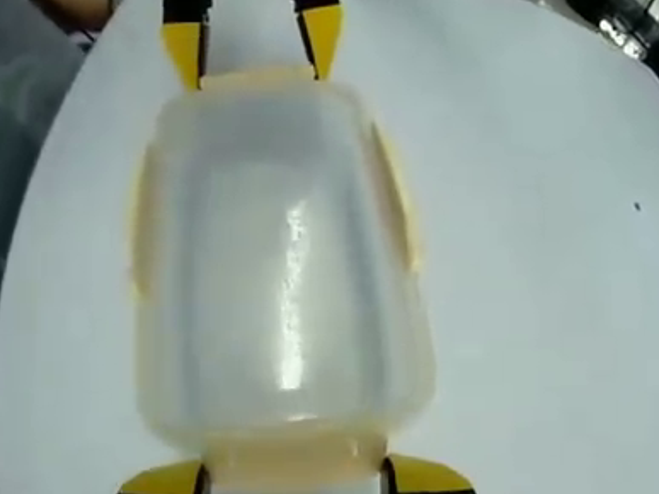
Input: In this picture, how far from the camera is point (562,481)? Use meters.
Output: 0.168 m.
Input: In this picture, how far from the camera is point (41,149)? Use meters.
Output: 0.234 m.
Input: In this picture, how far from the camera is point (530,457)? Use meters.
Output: 0.175 m.
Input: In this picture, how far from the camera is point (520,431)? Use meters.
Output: 0.182 m.
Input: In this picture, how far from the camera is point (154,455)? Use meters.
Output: 0.154 m.
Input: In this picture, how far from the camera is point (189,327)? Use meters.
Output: 0.175 m.
